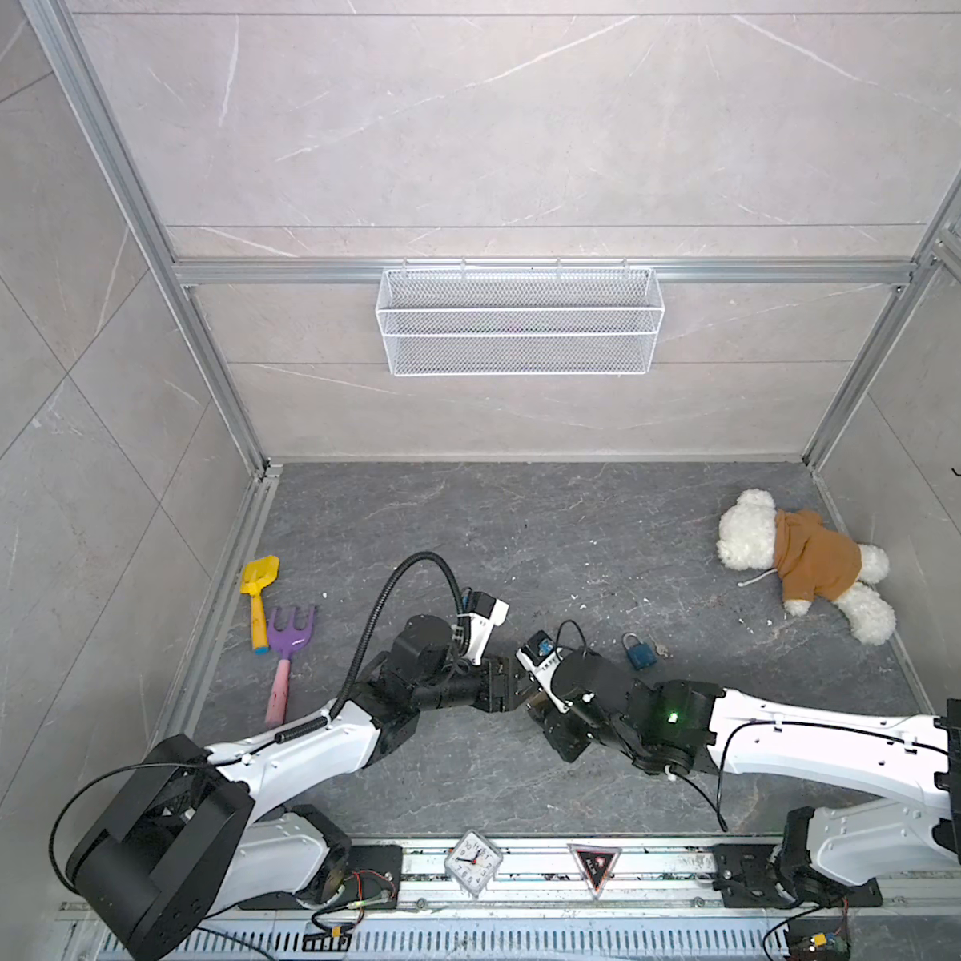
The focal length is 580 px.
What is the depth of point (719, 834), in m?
0.791
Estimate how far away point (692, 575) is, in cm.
105.6
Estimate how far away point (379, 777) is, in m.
0.834
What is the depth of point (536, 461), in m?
1.234
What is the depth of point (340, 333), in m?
1.037
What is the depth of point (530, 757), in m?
0.850
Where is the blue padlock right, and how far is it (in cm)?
(642, 656), 94.5 cm
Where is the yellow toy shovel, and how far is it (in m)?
(260, 573), 1.033 m
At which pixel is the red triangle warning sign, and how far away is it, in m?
(595, 862), 0.753 m
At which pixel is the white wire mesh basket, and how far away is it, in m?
(617, 335), 1.013 m
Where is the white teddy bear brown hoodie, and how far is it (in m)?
(811, 560), 0.978 m
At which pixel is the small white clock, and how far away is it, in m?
(474, 862), 0.748 m
